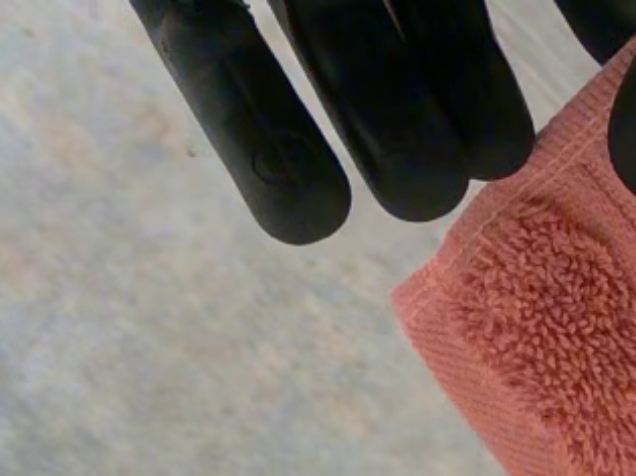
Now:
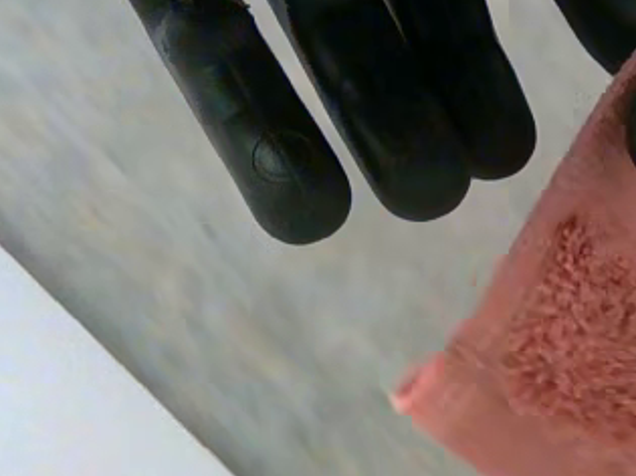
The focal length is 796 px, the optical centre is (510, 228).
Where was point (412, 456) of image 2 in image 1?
out of view
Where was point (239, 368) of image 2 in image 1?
out of view
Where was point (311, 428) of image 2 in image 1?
[11, 472]
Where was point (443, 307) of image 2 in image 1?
[158, 345]
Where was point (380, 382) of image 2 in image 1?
[89, 422]
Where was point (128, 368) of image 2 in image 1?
out of view
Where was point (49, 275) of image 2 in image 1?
out of view
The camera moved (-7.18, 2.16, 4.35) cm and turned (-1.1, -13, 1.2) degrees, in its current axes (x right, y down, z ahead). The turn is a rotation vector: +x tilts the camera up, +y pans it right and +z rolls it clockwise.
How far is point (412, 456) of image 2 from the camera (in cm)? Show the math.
Match in image 1: out of view, so can't triangulate
Depth by eye ≈ 59.6 cm
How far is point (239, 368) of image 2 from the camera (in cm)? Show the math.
Match in image 1: out of view, so can't triangulate
Depth by eye ≈ 60.6 cm
